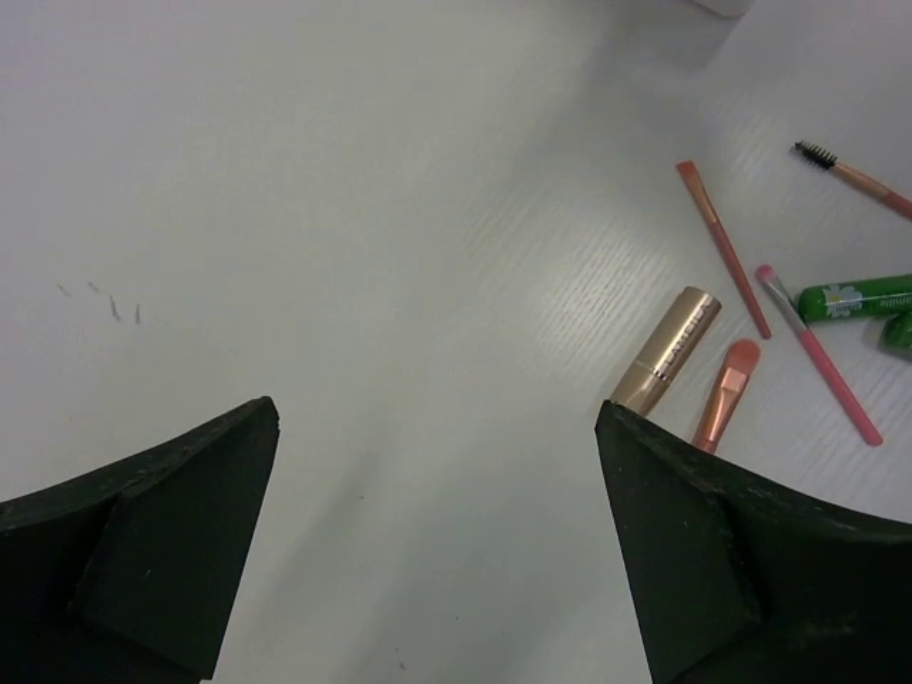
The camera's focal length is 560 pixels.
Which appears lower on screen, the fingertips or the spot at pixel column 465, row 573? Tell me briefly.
In the picture, the spot at pixel column 465, row 573 appears lower than the fingertips.
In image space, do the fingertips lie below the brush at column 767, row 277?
Yes.
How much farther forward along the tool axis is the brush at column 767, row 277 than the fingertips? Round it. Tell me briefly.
It's 5 inches.
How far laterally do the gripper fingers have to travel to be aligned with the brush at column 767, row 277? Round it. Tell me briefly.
Close to 7 inches right.
